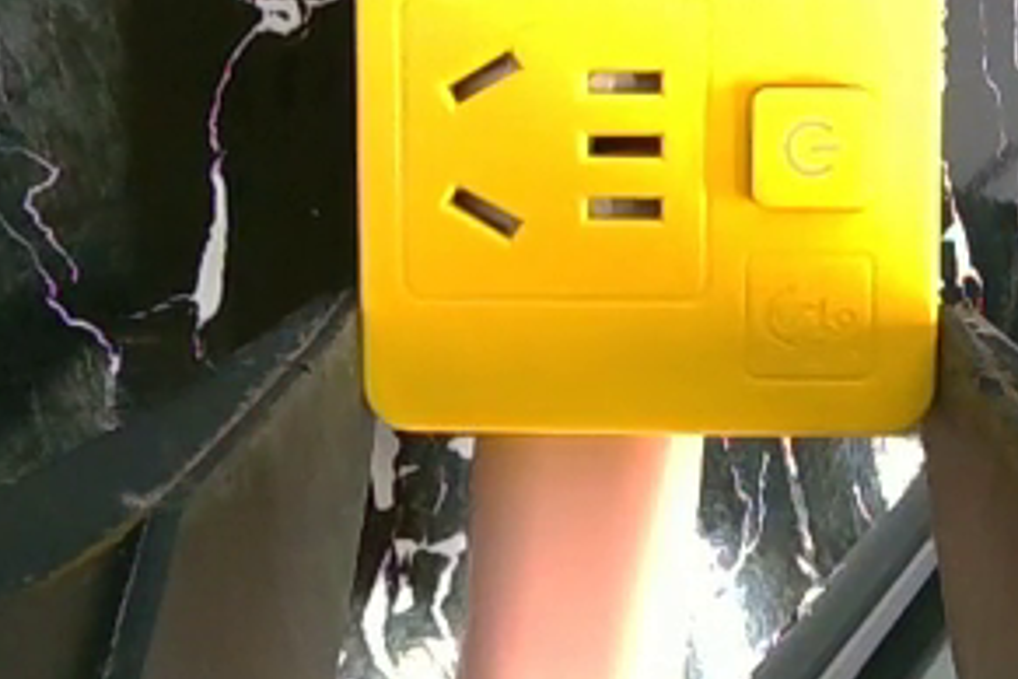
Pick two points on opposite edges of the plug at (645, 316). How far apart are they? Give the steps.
Real span: about 5.7 cm
Opposite edges: (365, 316), (935, 316)
Span in pixels = 935 - 365 = 570 px
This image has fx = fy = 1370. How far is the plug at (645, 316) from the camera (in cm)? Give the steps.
Depth = focal length * real span / span in pixels = 1370 * 5.7 / 570 = 13.7 cm
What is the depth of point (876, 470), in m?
0.29
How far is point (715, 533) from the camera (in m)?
0.25
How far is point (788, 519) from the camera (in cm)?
26.5
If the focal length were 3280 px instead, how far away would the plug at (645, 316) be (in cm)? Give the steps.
Depth = focal length * real span / span in pixels = 3280 * 5.7 / 570 = 32.8 cm
